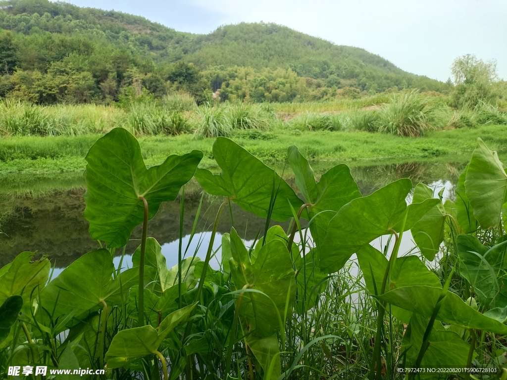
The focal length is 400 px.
Q1. Measure the width of the green stalk at pixel (205, 267) from the image.
A1. 1.0 centimetres.

Q2. need width of the taro leaf at pixel (128, 185)
A2. 27.6 centimetres.

Q3. Ignore everything else; how wide is the leaf stem at pixel (142, 262)?
A3. 1.2 centimetres.

Q4. How far does the camera sit from the leaf stem at pixel (142, 262)?
A4. 115.4 centimetres.

Q5. Please give distance of the leaf stem at pixel (142, 262) from the green stalk at pixel (205, 267).
A5. 18.6 centimetres.

